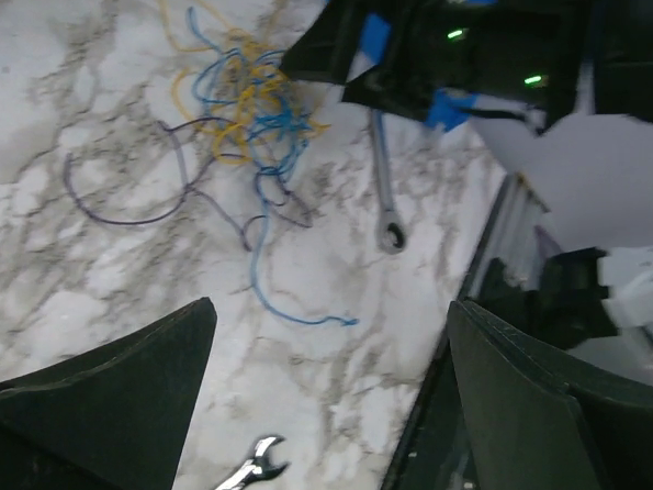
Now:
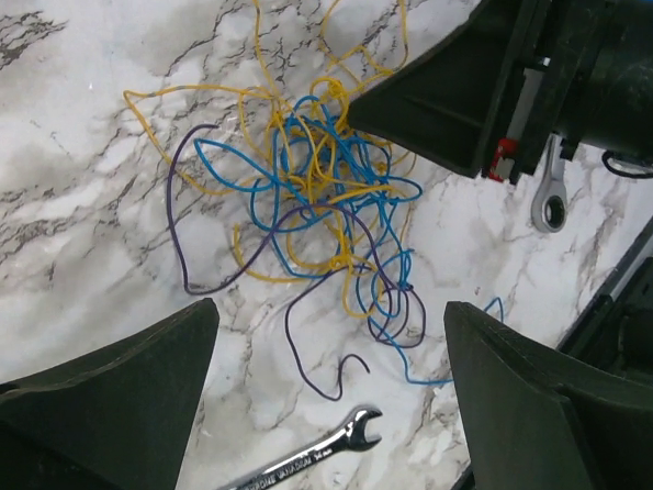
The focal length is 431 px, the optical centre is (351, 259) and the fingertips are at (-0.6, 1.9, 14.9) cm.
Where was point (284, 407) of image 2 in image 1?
[186, 453]
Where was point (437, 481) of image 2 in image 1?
out of view
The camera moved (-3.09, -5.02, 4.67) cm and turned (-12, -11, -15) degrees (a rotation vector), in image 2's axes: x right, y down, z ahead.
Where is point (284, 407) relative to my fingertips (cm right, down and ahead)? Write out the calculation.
Same point in image 1: (186, 453)
Lens distortion: small
Corrected for the turn = (186, 453) rotated by (12, 11, 15) degrees = (253, 313)
Disparity in y = 313 − 407 = -94 px
Pixels from centre = 313 − 259 = 54 px
Depth = (focal length × move down − pixels from centre × move ahead) ÷ disparity = (431 × (-5.02) − 54 × 4.67) ÷ (-94) = (-2163.62 − 252.18) ÷ (-94) = -2415.8 ÷ (-94) = 25.7 cm
Right of the camera = (x − centre x) × depth ÷ focal length = (284 − 351) × 25.7 ÷ 431 = -4.0 cm
Down from the camera = (y − centre y) × depth ÷ focal length = (407 − 259) × 25.7 ÷ 431 = 8.8 cm
From the fingertips = (right, down, depth) − fingertips = (-4.0, 8.8, 25.7) − (-0.6, 1.9, 14.9) = (-3.4, 6.9, 10.8) cm
Between the fingers? no
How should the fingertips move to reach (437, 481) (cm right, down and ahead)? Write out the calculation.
Same point in image 1: out of view, so can't triangulate
Depth ≈ 32.0 cm
Right of the camera ≈ 6.4 cm
Down from the camera ≈ 16.7 cm
From the fingertips = (right, down, depth) − fingertips = (6.4, 16.7, 32.0) − (-0.6, 1.9, 14.9) = (7.0, 14.8, 17.1) cm
Between the fingers? no
